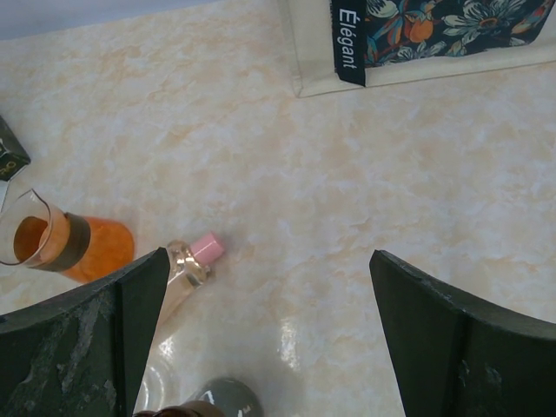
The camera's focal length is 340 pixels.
the surface at 186,280 → the surface at 162,380 length:
12 centimetres
camera depth of the surface at 162,380:
39 centimetres
camera depth of the surface at 190,354:
39 centimetres
the surface at 363,236 ↔ the surface at 525,109 distance:
25 centimetres
the surface at 186,280 depth:
39 centimetres
the surface at 245,241 depth:
42 centimetres
depth of the surface at 525,109:
40 centimetres
